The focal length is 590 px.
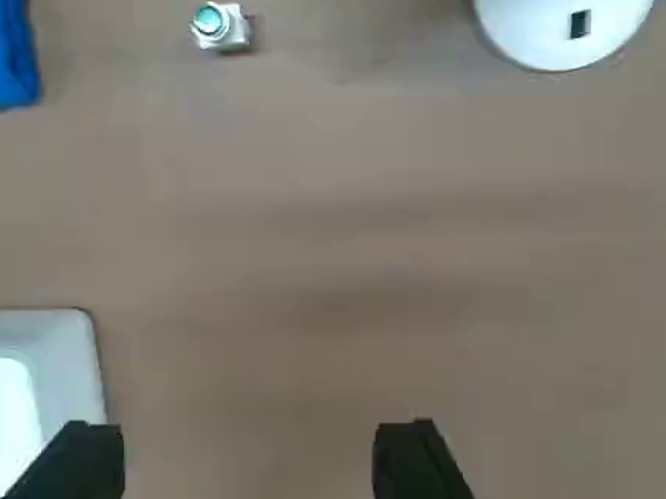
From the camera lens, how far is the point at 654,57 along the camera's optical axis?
1.658 feet

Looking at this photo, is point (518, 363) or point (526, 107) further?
point (518, 363)

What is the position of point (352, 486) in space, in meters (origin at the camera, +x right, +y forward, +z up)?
(0.019, 0.611, -0.244)

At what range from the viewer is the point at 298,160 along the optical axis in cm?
52.9

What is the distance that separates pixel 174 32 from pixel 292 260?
0.227 meters

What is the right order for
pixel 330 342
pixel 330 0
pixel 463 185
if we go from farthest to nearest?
pixel 330 342, pixel 463 185, pixel 330 0

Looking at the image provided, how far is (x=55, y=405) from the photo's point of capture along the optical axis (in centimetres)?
50.0

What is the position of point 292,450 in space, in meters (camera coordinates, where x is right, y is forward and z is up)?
(-0.042, 0.602, -0.206)

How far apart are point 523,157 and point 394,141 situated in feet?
0.369

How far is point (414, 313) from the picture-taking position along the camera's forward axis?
564 millimetres

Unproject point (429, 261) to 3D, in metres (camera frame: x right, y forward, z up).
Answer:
(0.088, 0.551, -0.011)

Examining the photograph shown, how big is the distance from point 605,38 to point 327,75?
22.8cm

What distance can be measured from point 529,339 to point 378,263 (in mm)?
161

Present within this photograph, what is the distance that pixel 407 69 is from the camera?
20.02 inches

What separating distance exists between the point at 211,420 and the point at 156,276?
0.522ft

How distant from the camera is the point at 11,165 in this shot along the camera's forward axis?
0.531 meters

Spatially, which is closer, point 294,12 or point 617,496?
point 294,12

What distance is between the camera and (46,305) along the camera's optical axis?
1.858ft

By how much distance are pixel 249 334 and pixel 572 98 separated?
1.175 feet

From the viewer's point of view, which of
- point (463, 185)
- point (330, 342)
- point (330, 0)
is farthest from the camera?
point (330, 342)

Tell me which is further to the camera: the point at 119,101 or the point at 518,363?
the point at 518,363

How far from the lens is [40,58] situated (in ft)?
1.661

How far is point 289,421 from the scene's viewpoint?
59.4 centimetres
